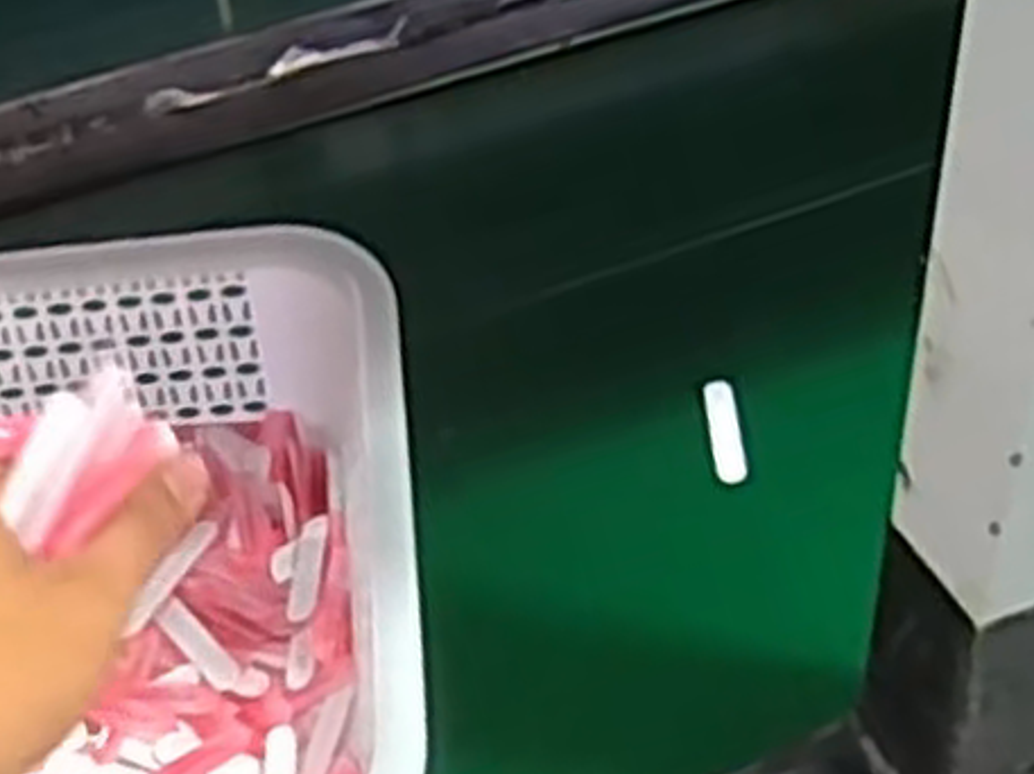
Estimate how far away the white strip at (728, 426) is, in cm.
61.4
